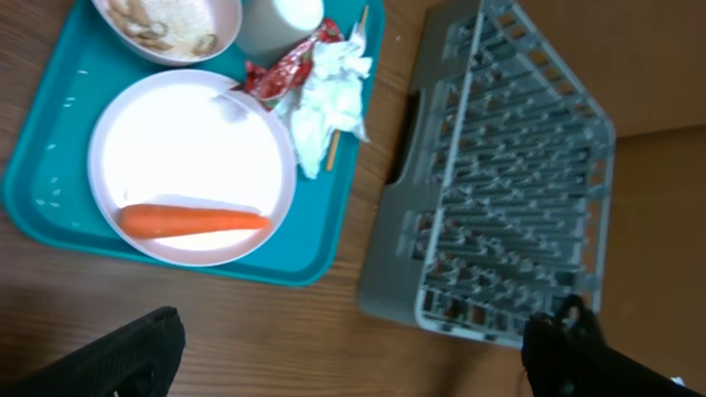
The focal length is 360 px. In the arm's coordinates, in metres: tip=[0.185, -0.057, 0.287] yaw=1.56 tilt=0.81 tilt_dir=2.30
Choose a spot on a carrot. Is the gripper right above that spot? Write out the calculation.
Carrot: at (194, 221)
Where the gripper would land: (159, 247)
Gap right in the picture ≈ 0.026 m
Gap up in the picture ≈ 0.024 m
Picture right, in the arm's axes = (cos(yaw), sin(yaw)) = (cos(1.56), sin(1.56)) = (0.011, 1.000)
Picture up, in the arm's axes = (-sin(yaw), cos(yaw)) = (-1.000, 0.011)
Move = gap right × picture right + gap up × picture up = 0.026 × (0.011, 1.000) + 0.024 × (-1.000, 0.011) = (-0.024, 0.026) m
Goal = tip + move = (0.185, -0.057) + (-0.024, 0.026) = (0.161, -0.031) m
Distance to move = √((-0.024)² + 0.026²) = 0.035 m
Lined up (within 0.02 m)? 0.035 ≥ 0.02, so no
